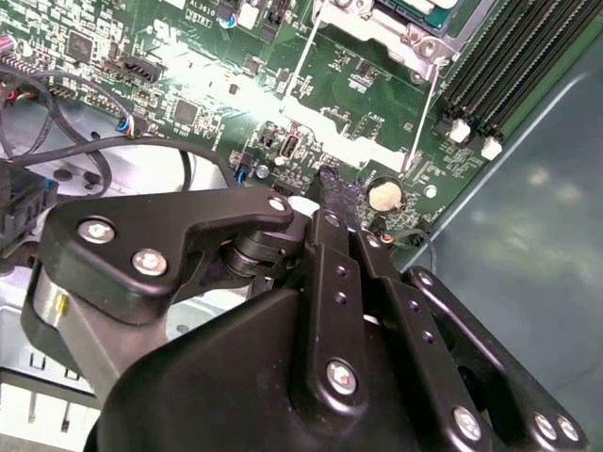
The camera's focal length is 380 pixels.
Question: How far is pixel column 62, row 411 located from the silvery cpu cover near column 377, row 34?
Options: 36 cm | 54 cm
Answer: 54 cm

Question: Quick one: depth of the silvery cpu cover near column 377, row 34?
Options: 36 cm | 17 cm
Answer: 17 cm

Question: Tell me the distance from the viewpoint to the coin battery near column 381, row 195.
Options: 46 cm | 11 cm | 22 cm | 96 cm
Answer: 22 cm

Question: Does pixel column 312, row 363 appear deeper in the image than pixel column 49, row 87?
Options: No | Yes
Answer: No

